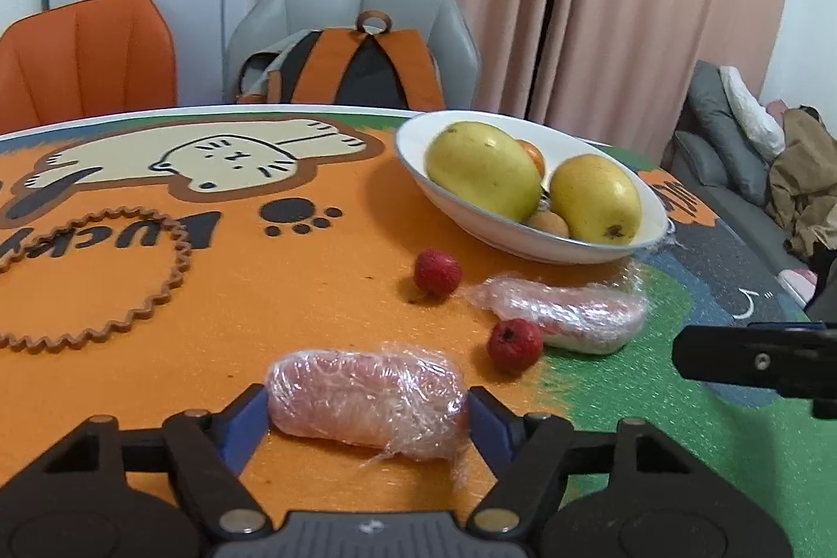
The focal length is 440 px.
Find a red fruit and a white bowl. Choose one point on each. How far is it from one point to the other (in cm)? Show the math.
Red fruit: at (514, 345), depth ≈ 17.9 cm
White bowl: at (505, 234), depth ≈ 22.5 cm
Difference across the image ≈ 5.5 cm
Depth difference = 22.5 − 17.9 = 4.6 cm
Distance = √(difference across the image² + depth difference²) = √(5.5² + 4.6²) = 7.2 cm
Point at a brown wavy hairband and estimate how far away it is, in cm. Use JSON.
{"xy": [181, 240], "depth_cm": 23.8}
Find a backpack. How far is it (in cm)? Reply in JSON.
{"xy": [356, 66], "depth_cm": 66.2}
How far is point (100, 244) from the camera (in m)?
0.236
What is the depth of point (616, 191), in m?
0.226
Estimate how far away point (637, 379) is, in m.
0.192
